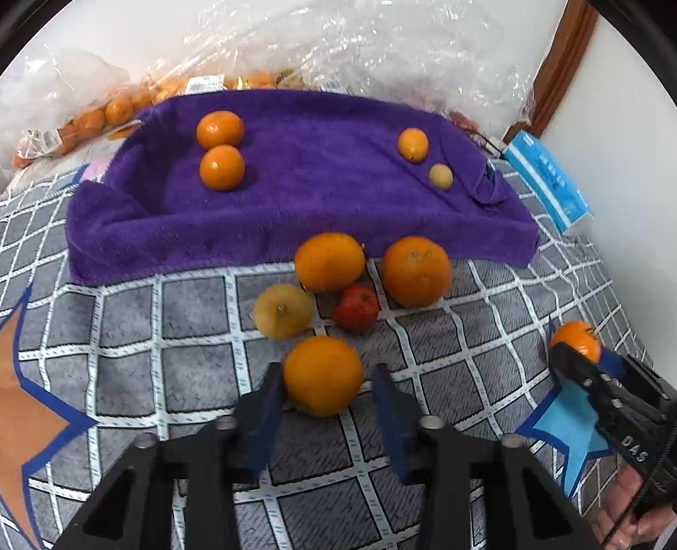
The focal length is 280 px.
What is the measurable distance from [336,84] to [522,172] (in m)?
0.283

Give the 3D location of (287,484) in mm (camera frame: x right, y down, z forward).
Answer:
(-21, 87, 89)

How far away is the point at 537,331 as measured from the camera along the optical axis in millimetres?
174

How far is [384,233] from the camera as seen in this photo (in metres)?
0.157

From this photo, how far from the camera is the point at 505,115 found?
382 millimetres

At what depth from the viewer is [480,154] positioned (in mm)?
263

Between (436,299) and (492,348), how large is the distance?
56 mm

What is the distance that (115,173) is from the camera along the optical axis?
0.405ft

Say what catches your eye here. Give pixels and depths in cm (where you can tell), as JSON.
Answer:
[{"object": "orange", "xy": [322, 375], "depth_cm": 10.1}, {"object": "purple towel", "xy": [314, 200]}, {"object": "small yellow-green fruit", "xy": [441, 175], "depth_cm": 22.8}, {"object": "yellow fruit", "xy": [282, 310], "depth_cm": 11.9}, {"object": "kumquat", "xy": [413, 144], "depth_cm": 24.3}, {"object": "red fruit", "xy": [356, 308], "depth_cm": 13.4}]

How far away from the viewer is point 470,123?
0.357 meters

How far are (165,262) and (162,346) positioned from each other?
0.045 meters

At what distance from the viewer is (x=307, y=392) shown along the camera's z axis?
9.9cm

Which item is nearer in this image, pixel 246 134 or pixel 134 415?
pixel 134 415

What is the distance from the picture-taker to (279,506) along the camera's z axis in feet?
0.268

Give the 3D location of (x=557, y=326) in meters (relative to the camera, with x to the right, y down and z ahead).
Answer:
(0.193, 0.039, 0.183)

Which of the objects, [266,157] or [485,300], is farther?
[266,157]

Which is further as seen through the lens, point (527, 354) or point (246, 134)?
point (246, 134)

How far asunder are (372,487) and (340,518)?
0.021 m
